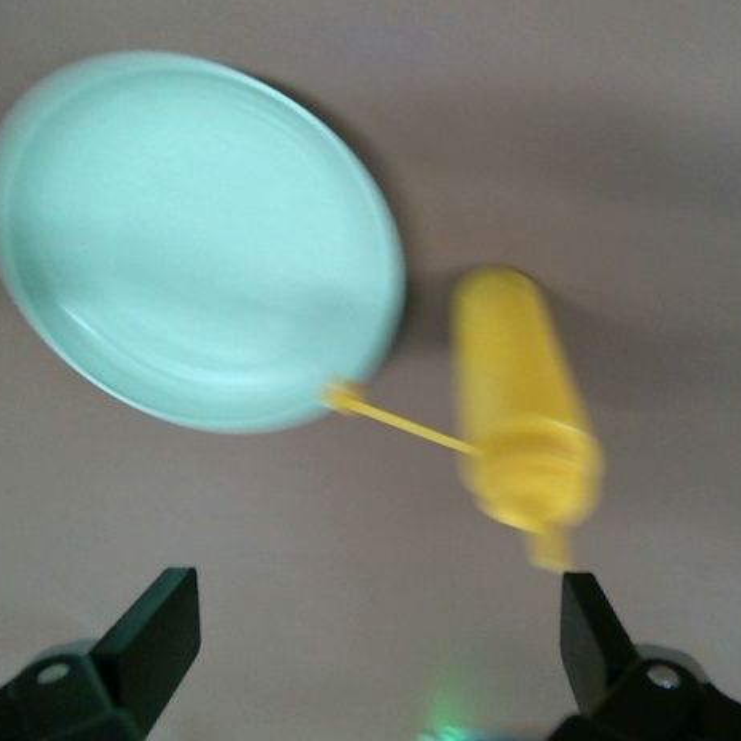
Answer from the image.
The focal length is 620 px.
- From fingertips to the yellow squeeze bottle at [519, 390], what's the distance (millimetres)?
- approximately 100 millimetres
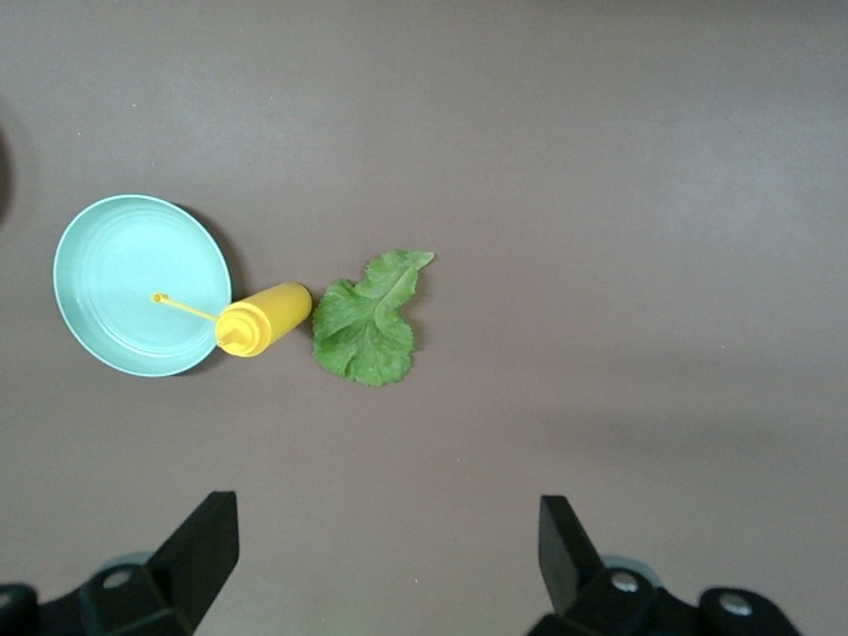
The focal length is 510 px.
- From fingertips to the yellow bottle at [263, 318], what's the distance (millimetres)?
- approximately 301 millimetres
